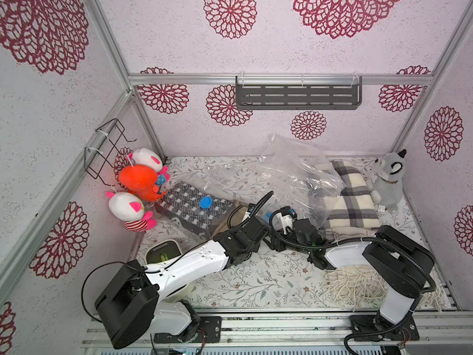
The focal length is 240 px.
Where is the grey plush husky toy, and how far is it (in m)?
(382, 188), 0.987 m
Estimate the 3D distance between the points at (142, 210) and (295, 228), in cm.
52.8
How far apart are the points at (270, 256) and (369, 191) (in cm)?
51.2
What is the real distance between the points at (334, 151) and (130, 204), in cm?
96.2
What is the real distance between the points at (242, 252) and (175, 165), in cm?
76.7
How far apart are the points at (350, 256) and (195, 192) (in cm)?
67.9
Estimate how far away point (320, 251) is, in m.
0.706
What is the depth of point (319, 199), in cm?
103.9
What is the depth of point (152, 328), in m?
0.519
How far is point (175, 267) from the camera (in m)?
0.483
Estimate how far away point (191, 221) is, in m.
0.934
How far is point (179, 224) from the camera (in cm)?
94.9
